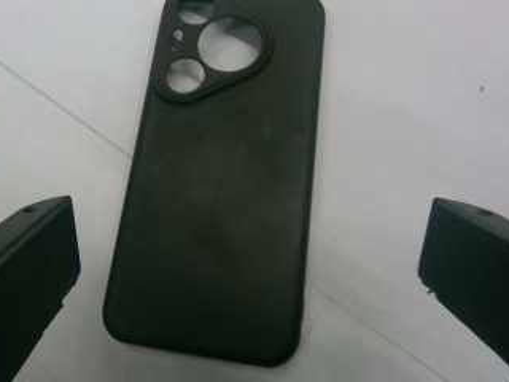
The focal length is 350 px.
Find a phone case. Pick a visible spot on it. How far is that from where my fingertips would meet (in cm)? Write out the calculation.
Where the fingertips would meet: pixel (243, 210), depth: about 11.2 cm
Phone case: pixel (221, 183), depth: about 14.5 cm
Forward = object depth - fingertip depth = 14.5 - 11.2 = 3.3 cm
Right of the fingertips: about -0.6 cm
Down from the fingertips: about -0.9 cm
Distance = sqrt(forward^2 + right^2 + down^2) = sqrt(3.3^2 + (-0.6)^2 + (-0.9)^2) = 3.5 cm
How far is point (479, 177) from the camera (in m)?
0.143
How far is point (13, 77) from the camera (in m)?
0.176
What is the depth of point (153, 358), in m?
0.139
